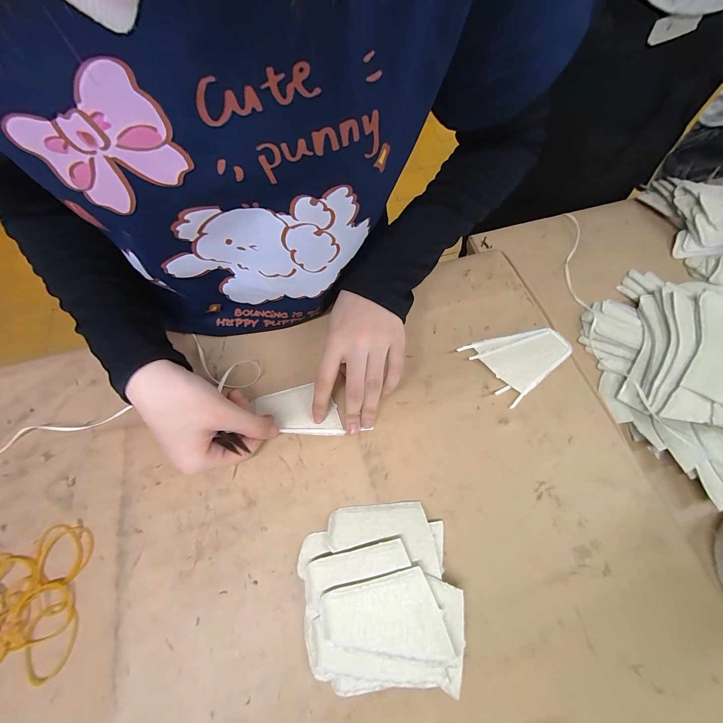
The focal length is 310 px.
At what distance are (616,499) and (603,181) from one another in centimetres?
43.8

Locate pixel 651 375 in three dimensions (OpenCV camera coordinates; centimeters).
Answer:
(30.6, 1.4, 32.4)

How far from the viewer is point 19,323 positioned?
46.89 inches

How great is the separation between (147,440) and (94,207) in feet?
0.67

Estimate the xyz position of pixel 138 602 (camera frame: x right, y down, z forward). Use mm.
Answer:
(-176, 190, 242)

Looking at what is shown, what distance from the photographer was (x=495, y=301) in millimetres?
356

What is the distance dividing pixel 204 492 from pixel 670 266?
61.9 centimetres

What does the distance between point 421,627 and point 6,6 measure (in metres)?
0.39

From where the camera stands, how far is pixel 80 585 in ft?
0.81

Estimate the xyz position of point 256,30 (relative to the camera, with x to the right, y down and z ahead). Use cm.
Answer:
(-5.2, -16.4, 15.1)

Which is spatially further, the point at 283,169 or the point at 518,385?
the point at 518,385

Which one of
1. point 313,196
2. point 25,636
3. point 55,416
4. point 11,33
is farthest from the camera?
point 55,416

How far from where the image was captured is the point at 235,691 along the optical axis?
0.720 feet

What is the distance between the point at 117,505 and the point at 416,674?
0.27m

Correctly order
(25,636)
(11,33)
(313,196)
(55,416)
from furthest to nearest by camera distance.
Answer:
(55,416)
(25,636)
(313,196)
(11,33)

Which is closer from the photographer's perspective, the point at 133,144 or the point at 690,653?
the point at 133,144

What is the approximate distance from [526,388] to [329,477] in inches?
8.34

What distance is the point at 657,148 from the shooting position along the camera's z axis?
16.42 inches

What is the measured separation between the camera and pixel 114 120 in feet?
0.51

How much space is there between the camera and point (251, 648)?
0.23 metres

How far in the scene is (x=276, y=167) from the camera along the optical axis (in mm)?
189

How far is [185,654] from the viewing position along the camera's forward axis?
0.753ft

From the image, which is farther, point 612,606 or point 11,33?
point 612,606
